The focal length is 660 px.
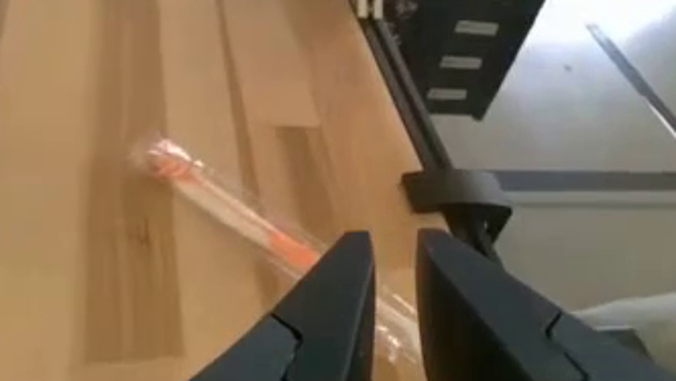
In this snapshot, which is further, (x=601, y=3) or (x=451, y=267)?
(x=601, y=3)

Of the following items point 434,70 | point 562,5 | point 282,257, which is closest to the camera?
point 282,257

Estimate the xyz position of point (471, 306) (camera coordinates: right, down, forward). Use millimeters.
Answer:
(15, 13, 78)

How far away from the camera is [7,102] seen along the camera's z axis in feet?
1.106

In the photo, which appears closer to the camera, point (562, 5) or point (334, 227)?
point (334, 227)

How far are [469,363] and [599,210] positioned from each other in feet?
5.737

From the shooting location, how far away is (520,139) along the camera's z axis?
1.833m

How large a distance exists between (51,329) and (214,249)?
7.6 cm

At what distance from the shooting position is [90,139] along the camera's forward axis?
335 millimetres

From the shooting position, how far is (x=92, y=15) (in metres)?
0.404

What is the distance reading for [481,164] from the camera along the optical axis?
1.718 meters

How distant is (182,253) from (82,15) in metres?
0.191

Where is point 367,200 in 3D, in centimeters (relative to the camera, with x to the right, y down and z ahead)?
(1.5, 0.5, 35.2)

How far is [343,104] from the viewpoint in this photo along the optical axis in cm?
40.3

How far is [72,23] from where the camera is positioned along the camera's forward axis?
1.294 feet

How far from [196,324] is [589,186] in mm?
1655

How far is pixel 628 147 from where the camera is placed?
192.6 centimetres

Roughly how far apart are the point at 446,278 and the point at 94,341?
0.702 ft

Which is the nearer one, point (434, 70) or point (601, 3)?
point (434, 70)

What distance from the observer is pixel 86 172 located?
32.0 cm

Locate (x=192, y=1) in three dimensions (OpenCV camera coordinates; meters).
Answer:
(-0.100, -0.130, 0.441)

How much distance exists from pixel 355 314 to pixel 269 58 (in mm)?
359

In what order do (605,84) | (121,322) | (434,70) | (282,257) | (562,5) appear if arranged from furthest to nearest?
(562,5), (605,84), (434,70), (282,257), (121,322)
